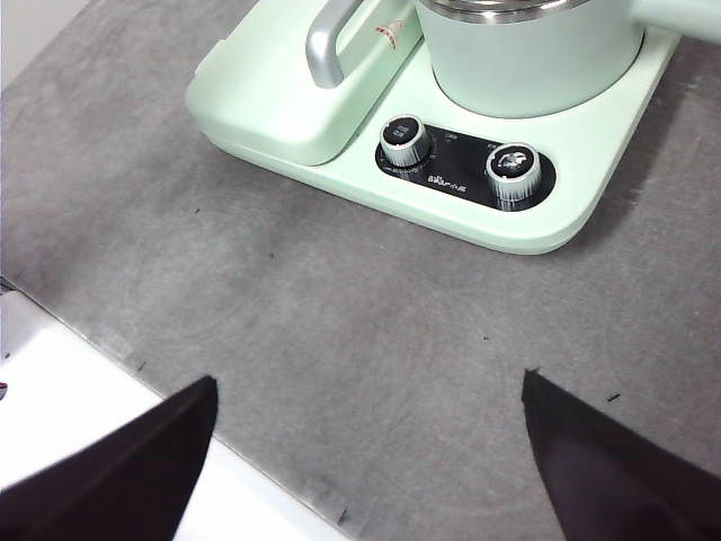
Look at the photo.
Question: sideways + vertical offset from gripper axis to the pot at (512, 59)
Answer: 8.8 cm right, 7.9 cm up

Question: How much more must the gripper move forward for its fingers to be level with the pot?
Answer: 24.0 cm

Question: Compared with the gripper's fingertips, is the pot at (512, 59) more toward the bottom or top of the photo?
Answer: top

